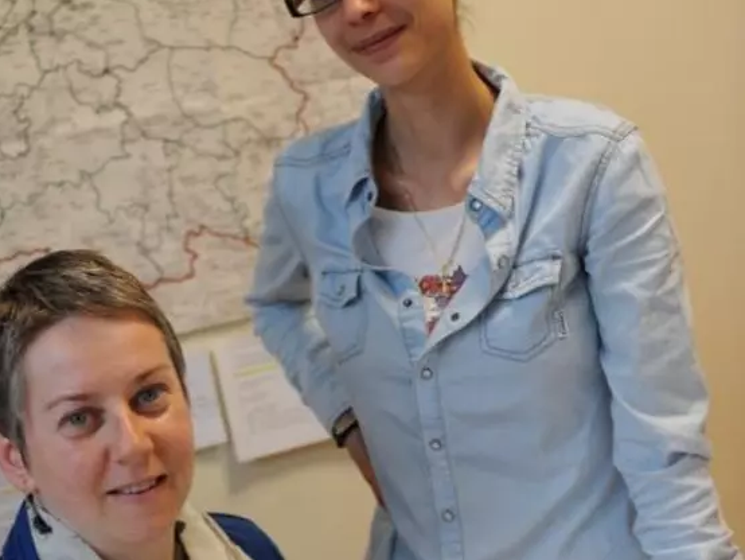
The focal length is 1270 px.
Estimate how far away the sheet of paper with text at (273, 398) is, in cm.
199.1
